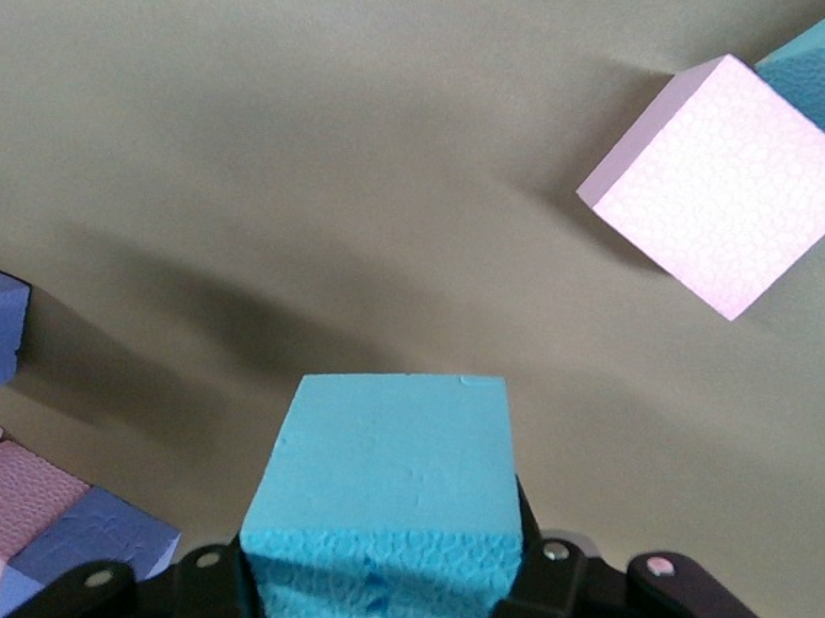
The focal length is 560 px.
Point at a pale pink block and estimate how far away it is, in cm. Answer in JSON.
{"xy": [724, 183], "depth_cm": 17.2}
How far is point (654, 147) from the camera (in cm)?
17.2
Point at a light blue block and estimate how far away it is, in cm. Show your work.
Location: (381, 531)
Edge pixels: (250, 507), (519, 507)
Apparent size = 519 - 250 = 269 px
Real size: about 5.7 cm
Distance from the camera = focal length * real size / apparent size = 560 * 5.7 / 269 = 11.9 cm
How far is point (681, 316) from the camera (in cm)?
24.6
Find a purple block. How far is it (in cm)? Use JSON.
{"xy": [100, 530], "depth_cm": 30.9}
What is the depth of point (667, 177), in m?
0.174
